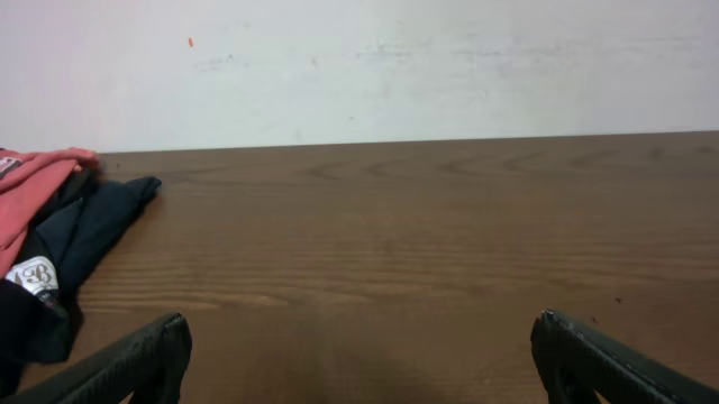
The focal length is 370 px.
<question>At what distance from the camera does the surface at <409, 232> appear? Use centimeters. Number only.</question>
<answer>40.5</answer>
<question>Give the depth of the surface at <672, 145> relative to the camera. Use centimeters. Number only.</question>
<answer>59.2</answer>
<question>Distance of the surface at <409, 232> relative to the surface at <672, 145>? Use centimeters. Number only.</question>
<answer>51.0</answer>
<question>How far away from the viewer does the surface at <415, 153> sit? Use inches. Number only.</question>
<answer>22.8</answer>
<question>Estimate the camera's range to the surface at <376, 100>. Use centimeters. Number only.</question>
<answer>58.6</answer>
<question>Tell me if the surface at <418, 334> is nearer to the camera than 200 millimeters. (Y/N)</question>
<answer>N.</answer>
